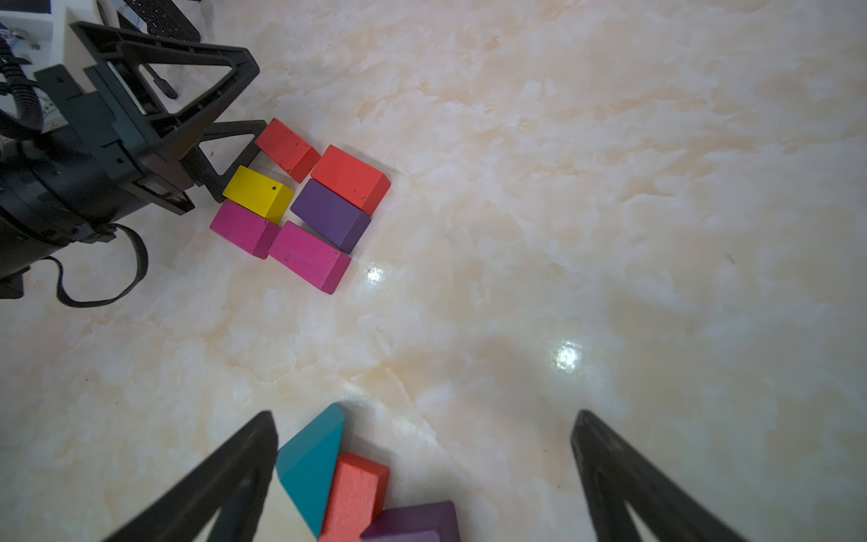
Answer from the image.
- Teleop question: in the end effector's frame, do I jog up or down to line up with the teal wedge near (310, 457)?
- In the end effector's frame, the vertical direction toward the teal wedge near (310, 457) is down.
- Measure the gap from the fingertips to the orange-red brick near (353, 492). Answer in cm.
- About 10 centimetres straight-line.
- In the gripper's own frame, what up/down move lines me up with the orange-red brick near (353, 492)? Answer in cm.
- It's 9 centimetres down in the gripper's frame.
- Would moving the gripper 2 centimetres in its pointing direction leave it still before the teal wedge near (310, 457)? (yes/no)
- yes
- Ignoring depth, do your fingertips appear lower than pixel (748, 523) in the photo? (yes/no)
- No.
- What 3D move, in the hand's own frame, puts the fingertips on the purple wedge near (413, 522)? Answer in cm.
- It's 1 centimetre left, 8 centimetres down and 2 centimetres forward in the gripper's frame.
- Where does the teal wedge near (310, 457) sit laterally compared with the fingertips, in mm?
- For the teal wedge near (310, 457): 61 millimetres left.
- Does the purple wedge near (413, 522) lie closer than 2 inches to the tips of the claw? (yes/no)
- no
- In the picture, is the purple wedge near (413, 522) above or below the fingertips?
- The purple wedge near (413, 522) appears below the fingertips in the picture.
